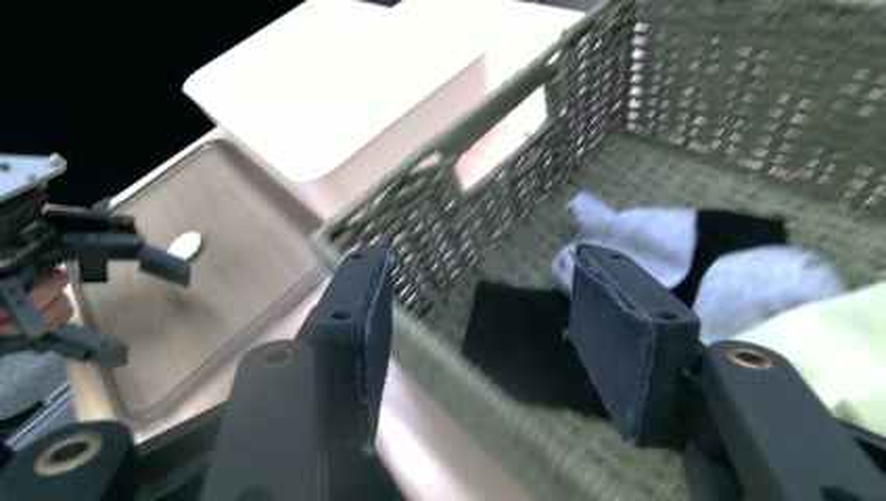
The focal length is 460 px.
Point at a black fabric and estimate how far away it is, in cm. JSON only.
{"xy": [519, 347], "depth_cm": 27.0}
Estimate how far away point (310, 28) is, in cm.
53.3
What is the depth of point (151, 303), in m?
0.397
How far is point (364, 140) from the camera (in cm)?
32.3
